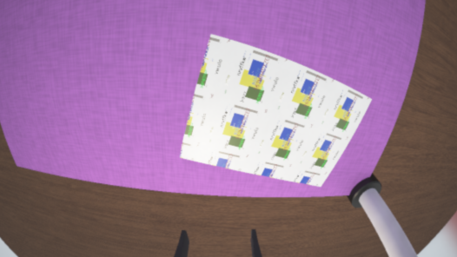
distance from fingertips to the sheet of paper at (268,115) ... 9 in
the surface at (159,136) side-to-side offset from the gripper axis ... left 4 in
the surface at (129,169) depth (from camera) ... 15 in
